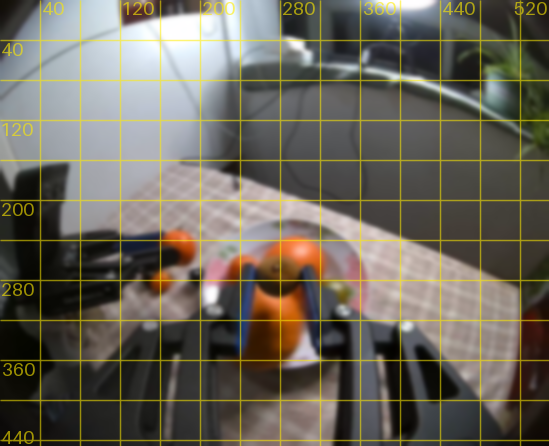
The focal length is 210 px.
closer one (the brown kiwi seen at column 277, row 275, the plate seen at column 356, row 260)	the brown kiwi
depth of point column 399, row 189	48.8 cm
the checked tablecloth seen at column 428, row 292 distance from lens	20.7 cm
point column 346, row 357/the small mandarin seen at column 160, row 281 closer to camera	point column 346, row 357
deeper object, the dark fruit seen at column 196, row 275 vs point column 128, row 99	point column 128, row 99
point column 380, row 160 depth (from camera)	47.1 cm
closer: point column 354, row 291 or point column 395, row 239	point column 354, row 291
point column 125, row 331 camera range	19.3 cm
